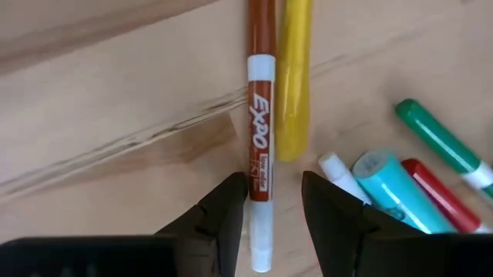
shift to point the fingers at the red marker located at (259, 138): 0.6 centimeters left; 2.2 centimeters up.
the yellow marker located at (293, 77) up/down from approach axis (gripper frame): 4.4 centimeters up.
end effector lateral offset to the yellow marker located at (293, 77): 0.7 centimeters right.
